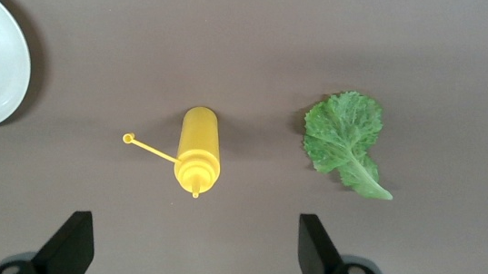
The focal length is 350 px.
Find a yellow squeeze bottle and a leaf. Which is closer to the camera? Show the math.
Yellow squeeze bottle: pixel (196, 169), depth ≈ 34.6 cm
Leaf: pixel (343, 124), depth ≈ 47.8 cm
Comparison: 34.6 < 47.8
Answer: yellow squeeze bottle
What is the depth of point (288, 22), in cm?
45.4
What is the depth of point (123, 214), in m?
0.533
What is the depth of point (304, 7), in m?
0.449
